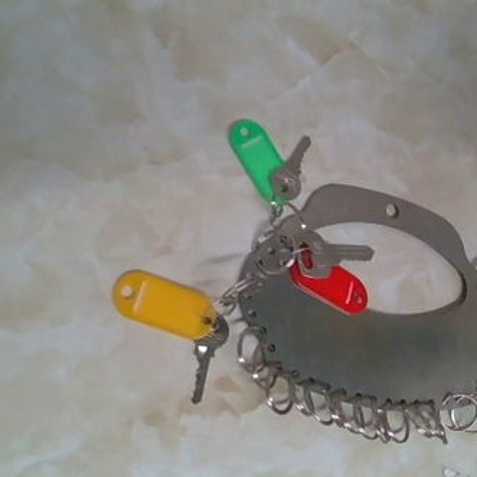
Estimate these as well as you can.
Query: Camera directions only: what left/right, up/down and forward/back move takes the yellow-tagged key near 152,300 to the red-tagged key near 342,290?
A: left by 9.4 cm, up by 0.0 cm and forward by 4.2 cm
B: right by 9.4 cm, up by 0.0 cm and forward by 4.2 cm
Result: B
Query: which direction does the yellow-tagged key near 152,300 need to be dragged to reach the green-tagged key near 274,175, right or left?
A: right
B: left
Result: A
Query: If the yellow-tagged key near 152,300 were slid to the green-tagged key near 274,175, which way would it move in the image, down or up?
A: up
B: down
Result: A
